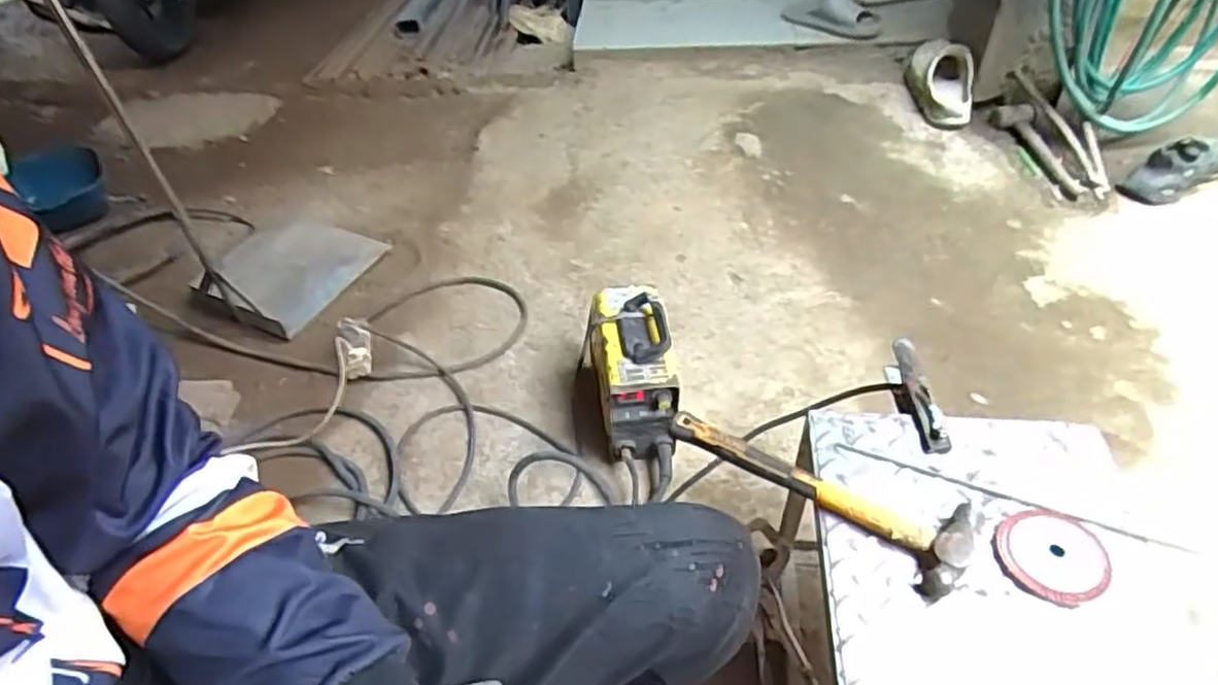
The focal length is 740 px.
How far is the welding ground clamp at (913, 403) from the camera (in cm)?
84.5
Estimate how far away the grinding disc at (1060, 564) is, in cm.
69.4
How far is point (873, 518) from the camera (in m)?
0.73
